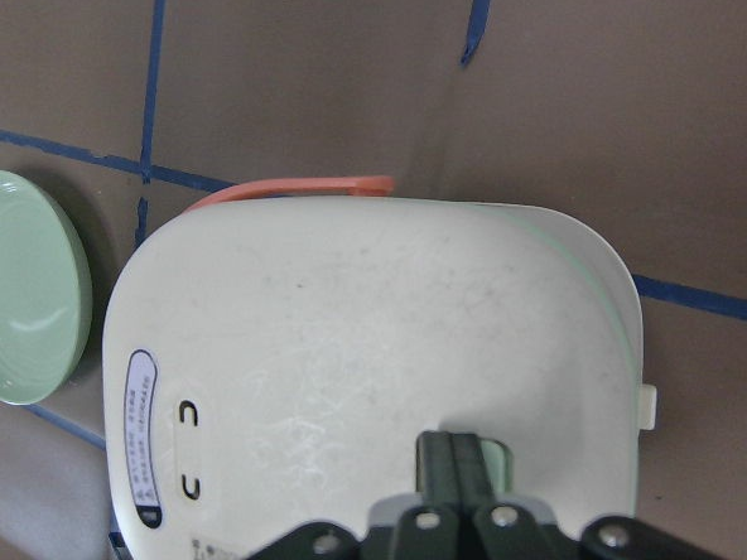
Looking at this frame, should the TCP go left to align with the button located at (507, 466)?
No.
